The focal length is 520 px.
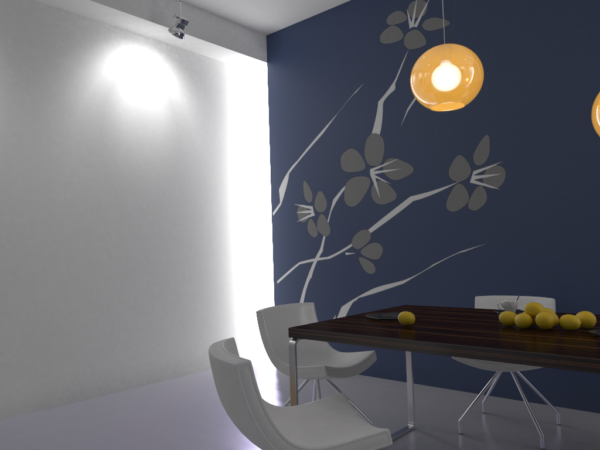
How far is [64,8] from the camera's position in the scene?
4.26m

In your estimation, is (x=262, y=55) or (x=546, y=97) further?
(x=262, y=55)

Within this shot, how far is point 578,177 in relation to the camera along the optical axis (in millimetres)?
3596

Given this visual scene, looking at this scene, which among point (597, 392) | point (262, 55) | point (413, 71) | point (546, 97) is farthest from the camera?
point (262, 55)

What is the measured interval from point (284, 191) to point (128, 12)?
2198mm

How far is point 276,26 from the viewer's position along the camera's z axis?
541 cm

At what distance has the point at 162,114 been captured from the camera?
4.94 meters

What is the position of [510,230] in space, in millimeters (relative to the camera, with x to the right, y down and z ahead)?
(1579, 42, 3895)

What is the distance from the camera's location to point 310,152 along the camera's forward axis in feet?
17.1

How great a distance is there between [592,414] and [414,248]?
1729 millimetres

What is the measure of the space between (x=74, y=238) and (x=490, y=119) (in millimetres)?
3441

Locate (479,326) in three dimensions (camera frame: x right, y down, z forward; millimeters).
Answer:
(825, 467, 2387)

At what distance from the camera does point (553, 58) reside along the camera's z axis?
12.2 feet

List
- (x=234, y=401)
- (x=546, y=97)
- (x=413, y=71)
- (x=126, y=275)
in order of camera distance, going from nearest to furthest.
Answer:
(x=234, y=401) → (x=413, y=71) → (x=546, y=97) → (x=126, y=275)

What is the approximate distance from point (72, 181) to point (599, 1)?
13.5 feet

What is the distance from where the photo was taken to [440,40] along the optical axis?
4.29 m

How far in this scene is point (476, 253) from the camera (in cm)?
406

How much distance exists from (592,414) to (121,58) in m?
4.65

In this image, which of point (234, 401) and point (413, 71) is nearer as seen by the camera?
point (234, 401)

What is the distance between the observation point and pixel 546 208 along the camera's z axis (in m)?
3.73

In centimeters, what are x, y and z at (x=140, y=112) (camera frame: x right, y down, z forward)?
(-146, -103, 476)

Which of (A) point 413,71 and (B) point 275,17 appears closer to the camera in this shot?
(A) point 413,71

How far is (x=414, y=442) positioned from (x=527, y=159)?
216cm
